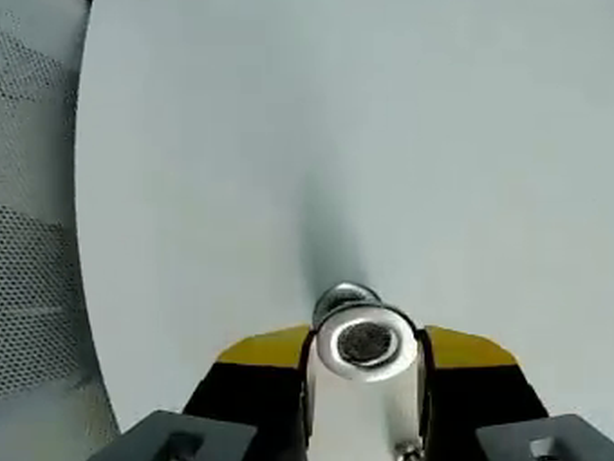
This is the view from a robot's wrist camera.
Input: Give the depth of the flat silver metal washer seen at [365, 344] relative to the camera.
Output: 115 mm
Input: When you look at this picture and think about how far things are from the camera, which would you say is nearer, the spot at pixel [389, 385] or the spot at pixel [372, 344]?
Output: the spot at pixel [372, 344]
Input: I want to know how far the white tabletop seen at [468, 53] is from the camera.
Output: 214 mm
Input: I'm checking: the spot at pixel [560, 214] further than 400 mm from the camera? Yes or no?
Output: no
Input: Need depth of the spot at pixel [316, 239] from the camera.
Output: 205 mm
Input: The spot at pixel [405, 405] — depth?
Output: 197 mm
